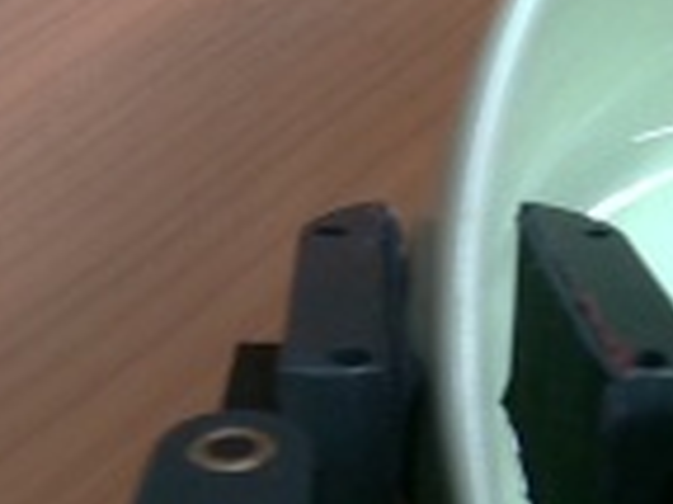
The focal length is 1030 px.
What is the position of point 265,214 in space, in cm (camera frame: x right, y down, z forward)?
(-0.9, -0.5, 12.8)

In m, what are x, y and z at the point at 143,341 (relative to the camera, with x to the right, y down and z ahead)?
(-0.023, 0.011, 0.121)

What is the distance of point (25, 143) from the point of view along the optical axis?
0.402 feet

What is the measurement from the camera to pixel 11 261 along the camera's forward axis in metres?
0.119

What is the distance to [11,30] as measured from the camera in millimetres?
125

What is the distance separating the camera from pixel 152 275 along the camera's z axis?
0.404ft

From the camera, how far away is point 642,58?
105mm

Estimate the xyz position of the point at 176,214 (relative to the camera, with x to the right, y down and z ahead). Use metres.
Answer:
(-0.019, -0.005, 0.125)

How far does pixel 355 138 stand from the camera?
0.134 m

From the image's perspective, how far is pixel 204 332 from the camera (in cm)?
12.3

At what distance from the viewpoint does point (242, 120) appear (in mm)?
130

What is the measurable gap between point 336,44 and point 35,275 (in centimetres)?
4.9

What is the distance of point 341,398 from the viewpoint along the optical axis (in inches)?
2.87

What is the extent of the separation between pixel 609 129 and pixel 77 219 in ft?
0.205

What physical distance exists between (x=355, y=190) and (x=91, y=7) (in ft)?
0.132
